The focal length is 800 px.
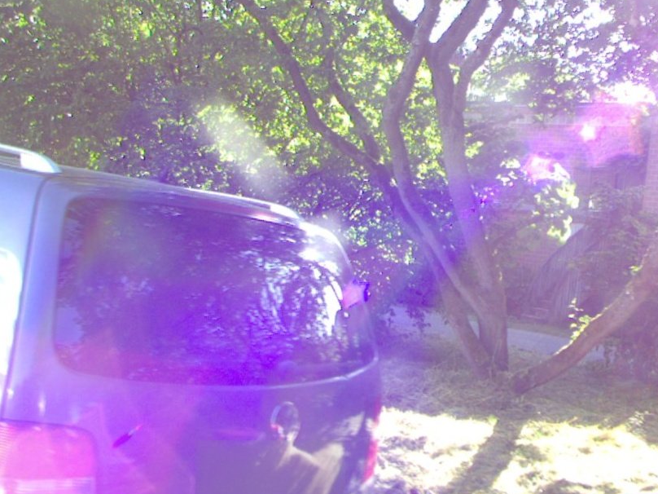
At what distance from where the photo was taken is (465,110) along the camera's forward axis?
7.23 metres

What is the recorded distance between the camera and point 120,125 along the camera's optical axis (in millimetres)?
7670

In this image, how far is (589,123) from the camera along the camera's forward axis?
71.8ft

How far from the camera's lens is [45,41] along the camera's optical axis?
8.11 m

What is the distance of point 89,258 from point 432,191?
7.58 m

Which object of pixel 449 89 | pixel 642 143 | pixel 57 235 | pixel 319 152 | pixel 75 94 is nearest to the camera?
pixel 57 235

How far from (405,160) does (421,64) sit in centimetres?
93

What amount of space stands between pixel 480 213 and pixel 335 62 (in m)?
2.14

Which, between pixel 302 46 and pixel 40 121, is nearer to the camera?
pixel 40 121

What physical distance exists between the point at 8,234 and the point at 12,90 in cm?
587

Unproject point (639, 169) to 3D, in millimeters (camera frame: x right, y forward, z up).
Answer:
(7877, 19579, 1882)

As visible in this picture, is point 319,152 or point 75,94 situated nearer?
point 75,94

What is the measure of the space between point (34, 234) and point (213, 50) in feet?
22.0

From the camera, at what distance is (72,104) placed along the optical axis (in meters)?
7.74

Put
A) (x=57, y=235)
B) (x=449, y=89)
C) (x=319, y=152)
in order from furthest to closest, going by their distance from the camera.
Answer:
(x=319, y=152)
(x=449, y=89)
(x=57, y=235)

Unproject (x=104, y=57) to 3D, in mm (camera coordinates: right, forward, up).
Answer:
(-2291, 8678, 1892)

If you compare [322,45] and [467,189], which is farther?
[322,45]

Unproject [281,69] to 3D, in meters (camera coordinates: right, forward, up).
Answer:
(-0.43, 7.71, 1.61)

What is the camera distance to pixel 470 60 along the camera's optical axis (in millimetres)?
6310

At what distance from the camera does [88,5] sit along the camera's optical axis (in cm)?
895

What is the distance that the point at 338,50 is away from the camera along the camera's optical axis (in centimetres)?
885

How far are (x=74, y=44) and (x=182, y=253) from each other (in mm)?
6347

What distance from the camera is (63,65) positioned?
7.50m
